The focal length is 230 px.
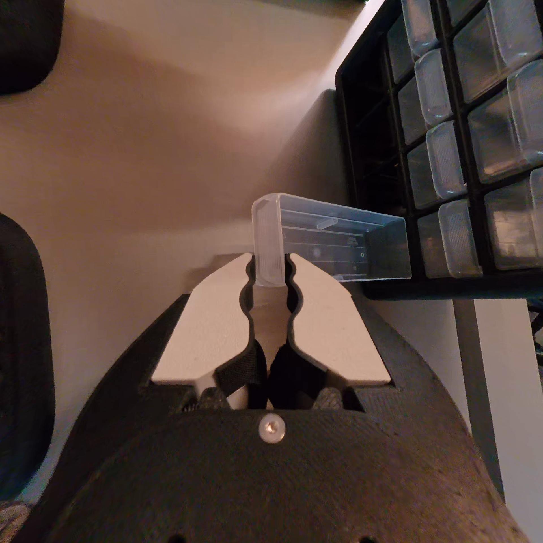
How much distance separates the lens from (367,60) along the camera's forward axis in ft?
0.79

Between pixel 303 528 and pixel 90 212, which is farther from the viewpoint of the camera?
pixel 90 212

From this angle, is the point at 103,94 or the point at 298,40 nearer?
the point at 103,94

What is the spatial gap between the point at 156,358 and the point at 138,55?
0.843ft

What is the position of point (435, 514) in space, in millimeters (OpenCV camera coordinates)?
(28, 42, 39)

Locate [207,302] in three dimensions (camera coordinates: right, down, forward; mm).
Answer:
(-26, 12, 91)

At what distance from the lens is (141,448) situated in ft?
0.15

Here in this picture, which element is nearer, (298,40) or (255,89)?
(255,89)

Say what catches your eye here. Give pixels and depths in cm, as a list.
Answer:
- black cabinet (379, 182): 24.8 cm
- beige wall (147, 147): 18.8 cm

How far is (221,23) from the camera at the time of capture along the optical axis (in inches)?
8.98

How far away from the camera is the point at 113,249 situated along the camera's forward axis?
170 mm

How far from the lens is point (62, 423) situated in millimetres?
147

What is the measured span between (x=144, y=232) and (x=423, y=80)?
0.25 metres

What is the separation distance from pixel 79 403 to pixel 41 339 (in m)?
0.05

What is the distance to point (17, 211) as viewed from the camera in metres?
0.15

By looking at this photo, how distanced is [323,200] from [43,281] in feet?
0.80

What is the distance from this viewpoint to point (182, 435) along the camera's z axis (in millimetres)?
49

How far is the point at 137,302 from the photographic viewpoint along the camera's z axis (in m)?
0.17
